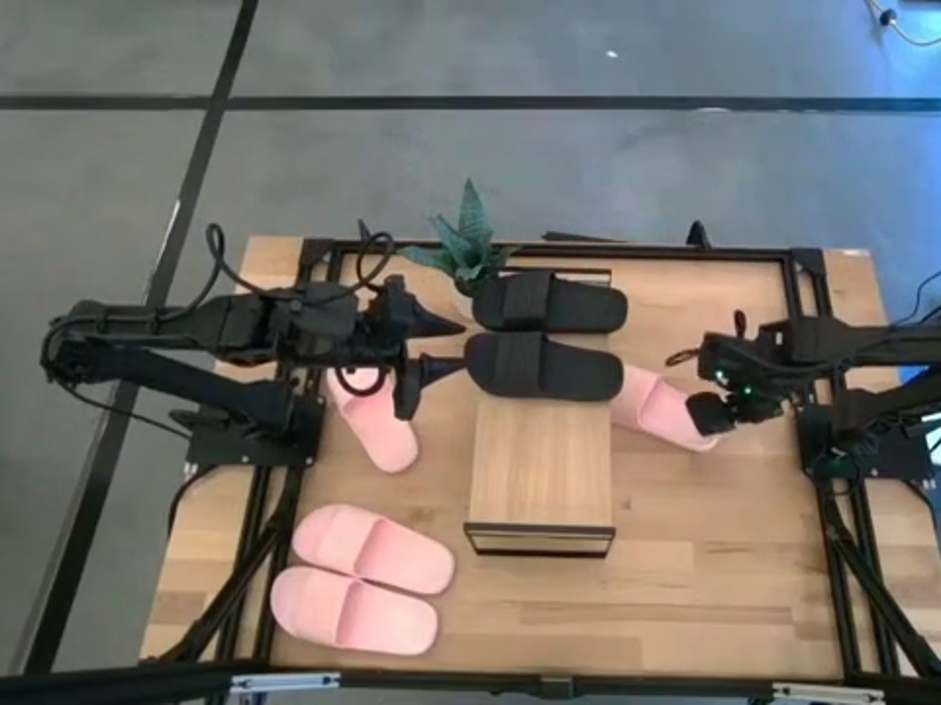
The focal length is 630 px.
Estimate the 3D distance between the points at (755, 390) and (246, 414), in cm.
71.7
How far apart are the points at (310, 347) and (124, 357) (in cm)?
30.6
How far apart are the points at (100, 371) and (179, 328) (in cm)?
16.8
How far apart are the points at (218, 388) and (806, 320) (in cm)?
78.7
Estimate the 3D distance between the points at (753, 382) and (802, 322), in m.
0.122
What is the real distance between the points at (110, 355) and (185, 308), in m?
0.168
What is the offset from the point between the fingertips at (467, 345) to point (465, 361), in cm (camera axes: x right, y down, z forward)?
0.1, 1.9, -2.4
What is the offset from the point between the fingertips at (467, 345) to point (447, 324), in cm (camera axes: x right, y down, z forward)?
-2.4, -2.7, -0.4
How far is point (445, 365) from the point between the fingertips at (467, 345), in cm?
5.4
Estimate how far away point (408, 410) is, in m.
0.697
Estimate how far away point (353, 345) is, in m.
0.691
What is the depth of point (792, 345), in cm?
75.5
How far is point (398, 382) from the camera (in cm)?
69.0
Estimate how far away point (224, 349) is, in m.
0.664
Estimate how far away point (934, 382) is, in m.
0.815
